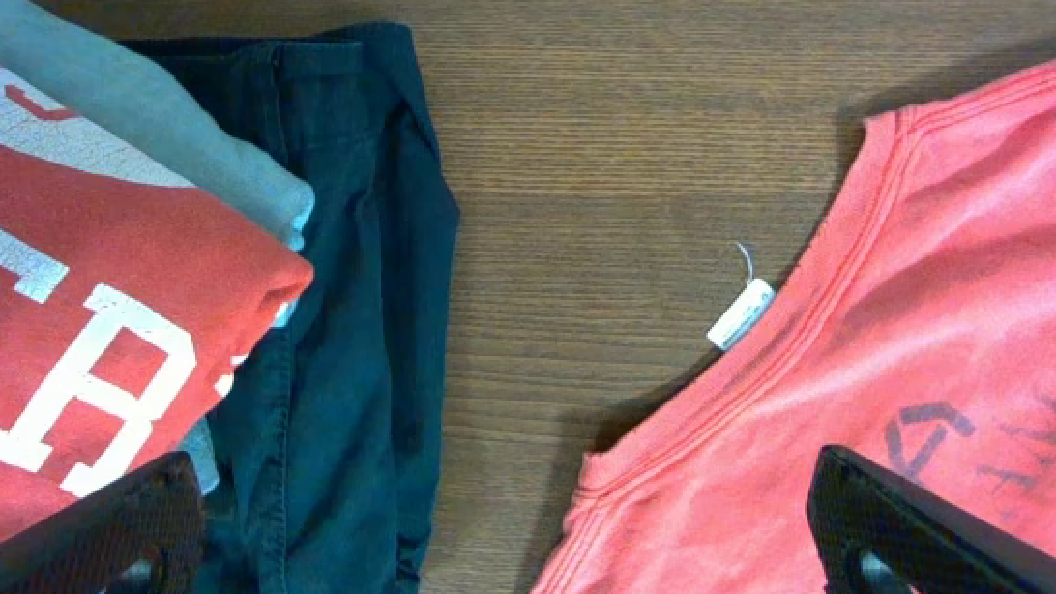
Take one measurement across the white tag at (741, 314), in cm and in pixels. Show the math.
Physical size ≈ 3.3 cm
Edges: (716, 345), (767, 285)
Apparent size = √((767 - 716)² + (345 - 285)²) = 79 px
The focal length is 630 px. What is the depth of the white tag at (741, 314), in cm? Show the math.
Distance = focal length × physical size / apparent size = 630 × 3.3 / 79 = 26.3 cm
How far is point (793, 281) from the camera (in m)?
0.259
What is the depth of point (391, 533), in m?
0.231
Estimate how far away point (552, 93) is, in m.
0.277
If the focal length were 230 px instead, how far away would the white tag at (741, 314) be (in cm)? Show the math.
Distance = focal length × physical size / apparent size = 230 × 3.3 / 79 = 9.6 cm
